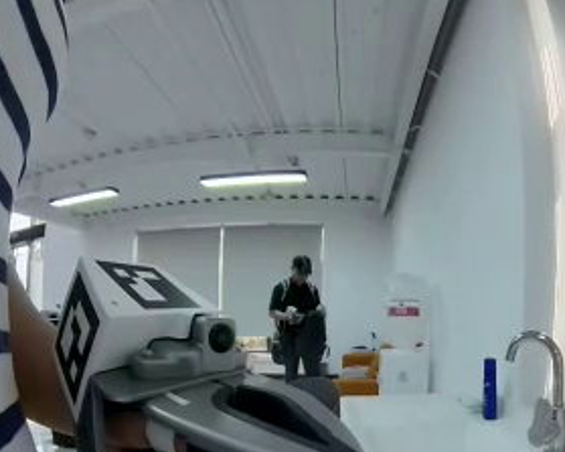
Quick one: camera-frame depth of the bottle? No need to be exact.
2 ft
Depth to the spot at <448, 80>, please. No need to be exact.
6 ft
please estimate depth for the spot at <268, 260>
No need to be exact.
17 ft
